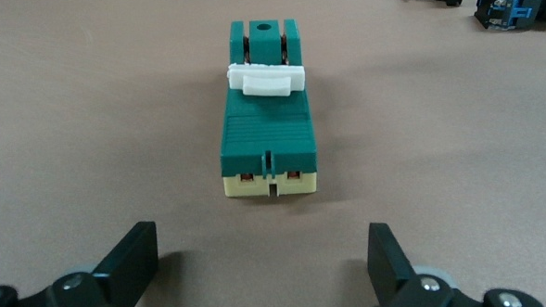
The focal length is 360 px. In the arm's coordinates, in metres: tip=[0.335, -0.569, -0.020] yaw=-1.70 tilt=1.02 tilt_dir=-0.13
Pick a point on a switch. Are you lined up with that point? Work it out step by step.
Switch: at (268, 129)
Where the gripper would land if it went straight down: (263, 244)
Error right in the picture: about 0.003 m
Error up in the picture: about 0.035 m
Picture right, in the arm's axes = (cos(yaw), sin(yaw)) = (cos(-1.70), sin(-1.70)) = (-0.129, -0.992)
Picture up, in the arm's axes = (-sin(yaw), cos(yaw)) = (0.992, -0.129)
Move = error right * picture right + error up * picture up = 0.003 * (-0.129, -0.992) + 0.035 * (0.992, -0.129) = (0.034, -0.007) m
New position = tip + move = (0.335, -0.569) + (0.034, -0.007) = (0.369, -0.576) m
Distance to move = sqrt(0.034^2 + (-0.007)^2) = 0.035 m
Lined up (within 0.02 m)? 0.035 >= 0.02, so no
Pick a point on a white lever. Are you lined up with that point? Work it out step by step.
White lever: at (268, 78)
Where the gripper would land if it went straight down: (263, 244)
Error right in the picture: about 0.003 m
Error up in the picture: about 0.056 m
Picture right, in the arm's axes = (cos(yaw), sin(yaw)) = (cos(-1.70), sin(-1.70)) = (-0.129, -0.992)
Picture up, in the arm's axes = (-sin(yaw), cos(yaw)) = (0.992, -0.129)
Move = error right * picture right + error up * picture up = 0.003 * (-0.129, -0.992) + 0.056 * (0.992, -0.129) = (0.055, -0.010) m
New position = tip + move = (0.335, -0.569) + (0.055, -0.010) = (0.390, -0.579) m
Distance to move = sqrt(0.055^2 + (-0.010)^2) = 0.056 m
Lined up (within 0.02 m)? 0.056 >= 0.02, so no
